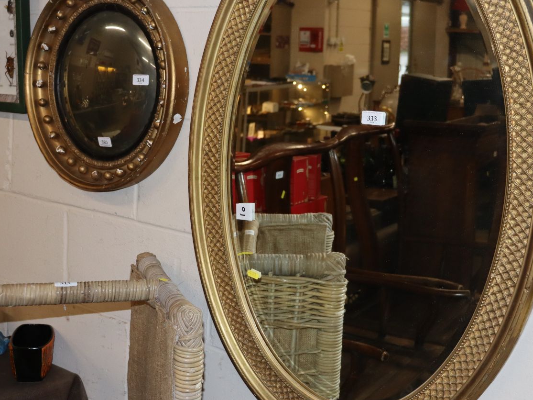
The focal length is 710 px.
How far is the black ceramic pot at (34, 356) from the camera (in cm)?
168.4
